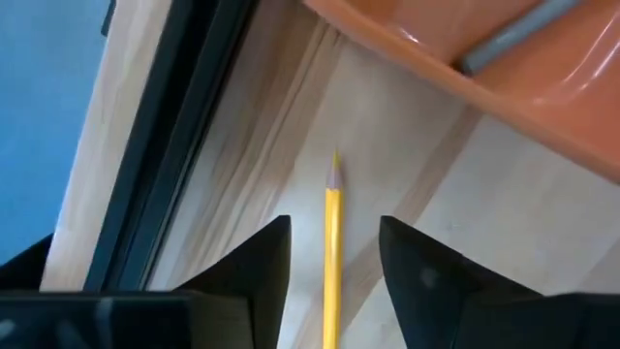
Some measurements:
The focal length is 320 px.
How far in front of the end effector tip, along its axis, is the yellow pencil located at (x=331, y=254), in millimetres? about 19 mm
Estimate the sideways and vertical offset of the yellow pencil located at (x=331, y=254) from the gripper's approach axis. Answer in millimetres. 2 mm left, then 22 mm down
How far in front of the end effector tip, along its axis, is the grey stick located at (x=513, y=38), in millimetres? about 26 mm
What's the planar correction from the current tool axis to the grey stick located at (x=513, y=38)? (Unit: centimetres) 6.2 cm right, then 6.4 cm up
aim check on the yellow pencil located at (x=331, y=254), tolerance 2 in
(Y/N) Y
